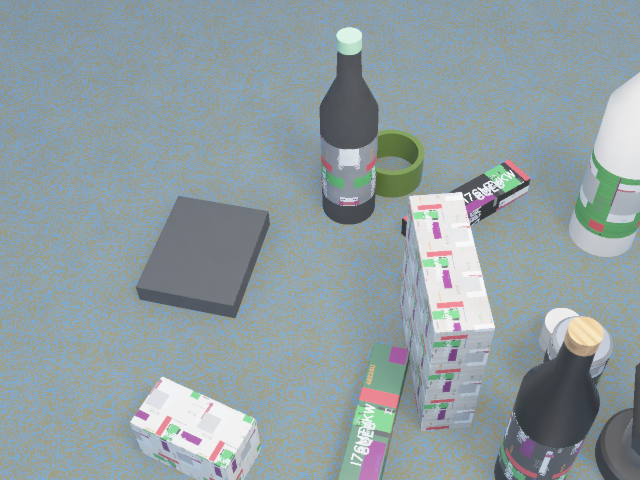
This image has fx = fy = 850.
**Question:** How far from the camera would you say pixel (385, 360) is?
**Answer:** Pixel (385, 360) sits 1021 mm from the camera.

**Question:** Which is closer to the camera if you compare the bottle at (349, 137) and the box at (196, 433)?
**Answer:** In this photo, of the bottle at (349, 137) and the box at (196, 433), the one closer to the camera is the box.

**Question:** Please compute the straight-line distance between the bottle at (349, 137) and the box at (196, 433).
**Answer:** In the real scene, the bottle at (349, 137) and the box at (196, 433) are separated by 410 mm, point to point.

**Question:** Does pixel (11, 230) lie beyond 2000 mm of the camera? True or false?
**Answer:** False

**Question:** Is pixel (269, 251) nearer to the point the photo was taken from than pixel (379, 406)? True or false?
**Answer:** False

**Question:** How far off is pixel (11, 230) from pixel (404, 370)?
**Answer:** As the crow flies, pixel (404, 370) to pixel (11, 230) is 604 mm.

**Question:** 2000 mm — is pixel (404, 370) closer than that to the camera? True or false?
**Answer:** True

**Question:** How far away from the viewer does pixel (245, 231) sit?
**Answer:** Along the camera's viewing axis, pixel (245, 231) is 1164 mm out.

